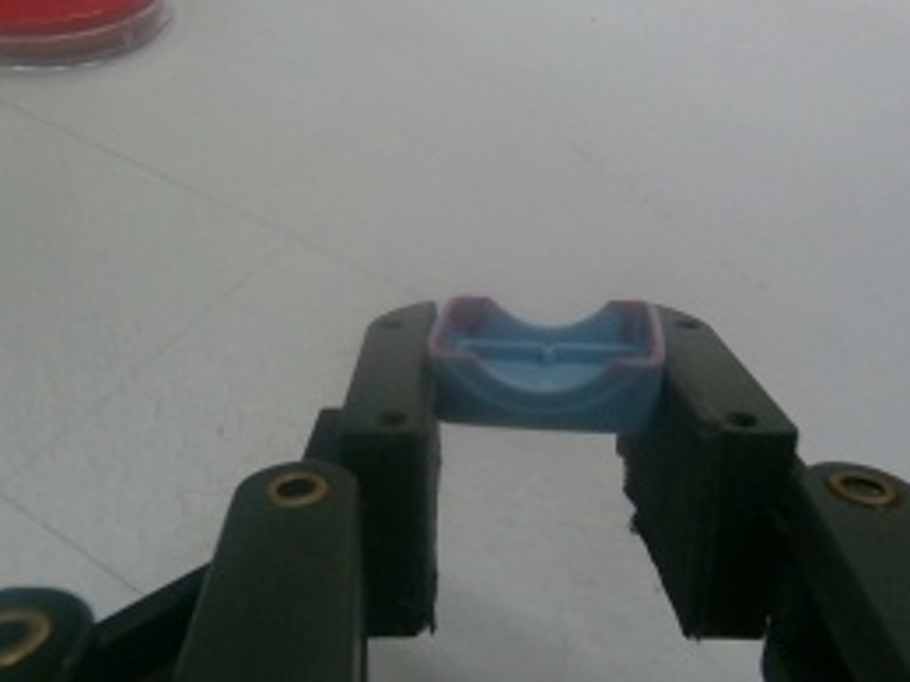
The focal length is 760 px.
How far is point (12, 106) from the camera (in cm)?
23.5
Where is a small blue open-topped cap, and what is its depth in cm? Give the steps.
Pixel: (523, 375)
Endpoints: (431, 362), (659, 368)
Apparent size = √((659 − 431)² + (368 − 362)²) = 228 px
Real size ≈ 2.3 cm
Depth = focal length × real size ÷ apparent size = 760 × 2.3 ÷ 228 = 7.7 cm
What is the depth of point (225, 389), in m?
0.167
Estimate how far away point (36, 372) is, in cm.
16.6
